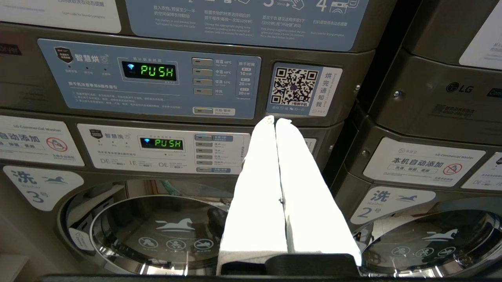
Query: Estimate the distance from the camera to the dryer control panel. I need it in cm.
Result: About 35.5 centimetres.
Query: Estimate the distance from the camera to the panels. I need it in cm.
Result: About 37.3 centimetres.
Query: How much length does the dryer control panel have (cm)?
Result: About 28.0 centimetres.
